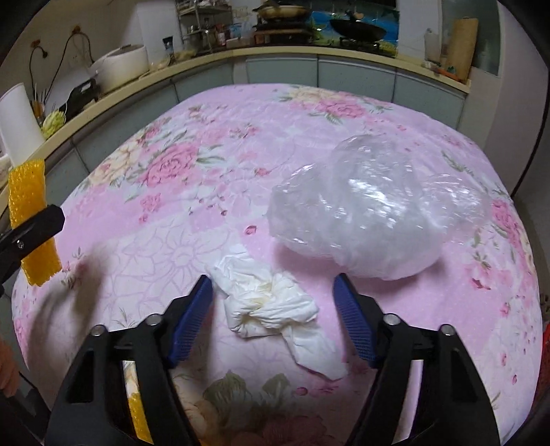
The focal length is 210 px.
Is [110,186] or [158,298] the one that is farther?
[110,186]

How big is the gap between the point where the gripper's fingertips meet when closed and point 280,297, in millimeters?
30

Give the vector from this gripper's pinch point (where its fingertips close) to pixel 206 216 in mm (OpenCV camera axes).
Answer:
(-55, -44, 36)

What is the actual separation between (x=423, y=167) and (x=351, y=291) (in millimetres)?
188

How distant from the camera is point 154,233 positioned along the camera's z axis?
15.7 centimetres

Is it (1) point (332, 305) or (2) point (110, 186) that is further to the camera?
(2) point (110, 186)

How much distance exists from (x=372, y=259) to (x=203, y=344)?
0.335 feet

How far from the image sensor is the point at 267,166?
0.662 feet

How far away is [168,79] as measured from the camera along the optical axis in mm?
548

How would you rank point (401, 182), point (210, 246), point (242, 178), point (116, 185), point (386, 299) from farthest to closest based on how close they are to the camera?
point (116, 185) → point (242, 178) → point (210, 246) → point (386, 299) → point (401, 182)

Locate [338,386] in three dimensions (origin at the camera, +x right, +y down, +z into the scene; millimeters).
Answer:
(34, 84, 82)

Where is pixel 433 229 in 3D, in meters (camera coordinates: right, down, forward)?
(0.081, 0.002, 0.084)

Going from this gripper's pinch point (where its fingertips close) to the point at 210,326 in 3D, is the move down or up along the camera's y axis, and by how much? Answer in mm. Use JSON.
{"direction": "down", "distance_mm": 22}

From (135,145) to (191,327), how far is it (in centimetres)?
32.1

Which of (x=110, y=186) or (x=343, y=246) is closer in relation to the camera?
(x=343, y=246)

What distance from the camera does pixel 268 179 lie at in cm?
18.9

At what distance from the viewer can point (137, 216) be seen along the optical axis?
6.80 inches

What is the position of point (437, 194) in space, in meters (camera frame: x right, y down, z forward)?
(0.085, -0.016, 0.085)

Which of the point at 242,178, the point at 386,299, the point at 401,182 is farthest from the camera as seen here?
the point at 242,178

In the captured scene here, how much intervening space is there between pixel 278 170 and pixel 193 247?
0.105m

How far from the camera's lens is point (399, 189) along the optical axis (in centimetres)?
8.6

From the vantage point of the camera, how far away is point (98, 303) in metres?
0.115

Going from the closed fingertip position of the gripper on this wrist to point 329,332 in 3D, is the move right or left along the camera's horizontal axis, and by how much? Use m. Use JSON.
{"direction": "right", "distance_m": 0.030}

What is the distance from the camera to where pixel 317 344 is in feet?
0.328

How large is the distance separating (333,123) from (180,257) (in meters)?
0.249

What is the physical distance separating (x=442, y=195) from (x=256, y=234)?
0.403 feet

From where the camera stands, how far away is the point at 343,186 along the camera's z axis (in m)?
0.093
